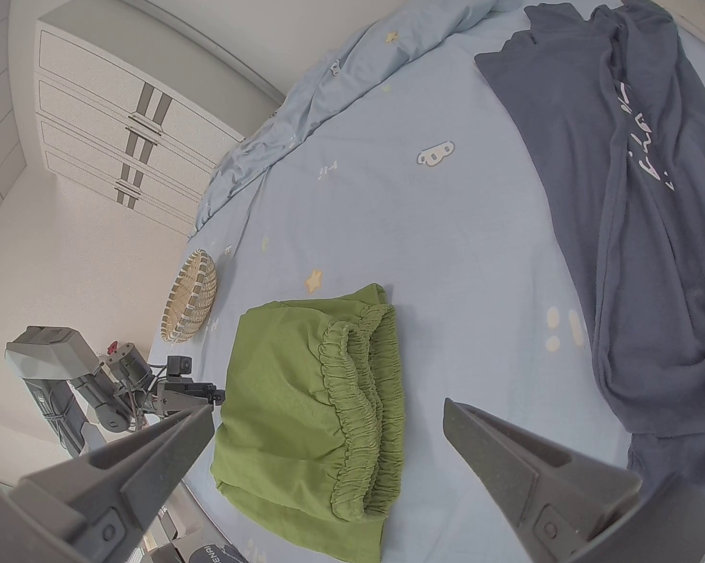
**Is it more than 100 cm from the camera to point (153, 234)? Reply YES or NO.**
YES.

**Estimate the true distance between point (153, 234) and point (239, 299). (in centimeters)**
242.3 cm.

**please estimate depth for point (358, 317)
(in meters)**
0.235 m.

